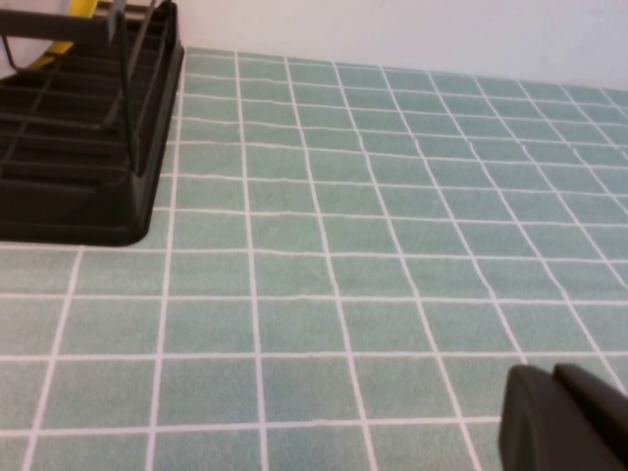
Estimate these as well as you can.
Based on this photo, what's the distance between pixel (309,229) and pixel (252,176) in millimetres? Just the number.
52
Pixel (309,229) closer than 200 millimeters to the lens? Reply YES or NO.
NO.
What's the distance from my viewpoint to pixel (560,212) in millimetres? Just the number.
354
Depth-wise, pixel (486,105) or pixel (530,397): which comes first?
pixel (530,397)
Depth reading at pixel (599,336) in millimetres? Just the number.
284
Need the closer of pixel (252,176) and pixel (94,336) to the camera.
pixel (94,336)
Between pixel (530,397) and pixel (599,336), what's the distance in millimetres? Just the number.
214
